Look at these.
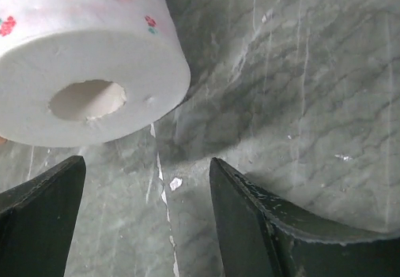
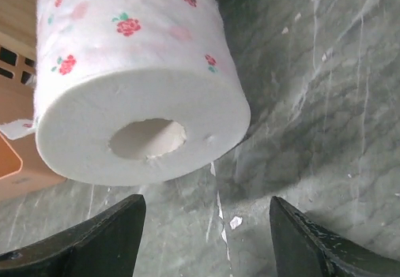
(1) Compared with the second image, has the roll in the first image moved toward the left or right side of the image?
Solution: Left.
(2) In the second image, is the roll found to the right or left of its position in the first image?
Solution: Right.
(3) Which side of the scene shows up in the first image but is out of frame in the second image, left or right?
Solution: Right.
